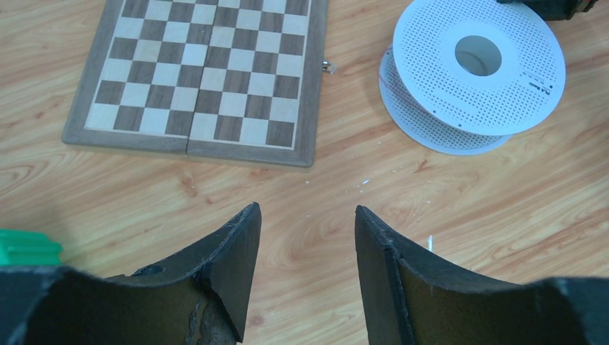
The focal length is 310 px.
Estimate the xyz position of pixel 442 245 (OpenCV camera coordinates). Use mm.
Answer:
(152, 81, 358)

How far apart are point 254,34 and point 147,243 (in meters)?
0.28

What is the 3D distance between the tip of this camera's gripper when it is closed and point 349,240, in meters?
0.22

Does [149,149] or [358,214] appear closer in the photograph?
[358,214]

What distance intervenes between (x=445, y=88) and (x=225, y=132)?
9.79 inches

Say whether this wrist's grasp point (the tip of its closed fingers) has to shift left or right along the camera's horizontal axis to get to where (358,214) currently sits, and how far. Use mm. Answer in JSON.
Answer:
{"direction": "right", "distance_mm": 24}

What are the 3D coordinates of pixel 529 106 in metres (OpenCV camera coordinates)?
(0.239, -0.076, 0.334)

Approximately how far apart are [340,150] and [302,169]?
0.05 metres

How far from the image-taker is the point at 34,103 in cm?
38.3

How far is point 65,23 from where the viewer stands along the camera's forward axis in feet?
1.36

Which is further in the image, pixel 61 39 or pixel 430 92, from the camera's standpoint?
pixel 61 39

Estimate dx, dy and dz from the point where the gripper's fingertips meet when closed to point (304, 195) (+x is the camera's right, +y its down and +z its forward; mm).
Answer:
(-6, 6, 217)

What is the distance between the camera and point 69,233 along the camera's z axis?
344 millimetres

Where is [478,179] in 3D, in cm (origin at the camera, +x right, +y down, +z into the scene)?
(20.8, 0.5, 38.0)

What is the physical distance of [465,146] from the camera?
15.24 inches

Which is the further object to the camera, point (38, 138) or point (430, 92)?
point (38, 138)

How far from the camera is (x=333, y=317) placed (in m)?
0.33

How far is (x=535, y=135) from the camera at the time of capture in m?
0.40

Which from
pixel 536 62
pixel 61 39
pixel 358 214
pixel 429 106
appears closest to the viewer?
pixel 358 214

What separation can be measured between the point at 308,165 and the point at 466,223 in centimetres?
19.9

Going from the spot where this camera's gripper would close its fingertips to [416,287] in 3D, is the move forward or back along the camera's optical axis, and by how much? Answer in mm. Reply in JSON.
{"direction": "back", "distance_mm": 82}

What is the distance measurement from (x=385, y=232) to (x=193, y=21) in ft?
1.31

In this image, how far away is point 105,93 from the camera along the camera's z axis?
364 mm

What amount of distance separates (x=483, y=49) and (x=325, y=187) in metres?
0.25

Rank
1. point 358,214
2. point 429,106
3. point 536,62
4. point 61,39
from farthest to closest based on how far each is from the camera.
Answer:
1. point 61,39
2. point 536,62
3. point 429,106
4. point 358,214

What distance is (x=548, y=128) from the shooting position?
40.3 cm

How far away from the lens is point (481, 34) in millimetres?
358
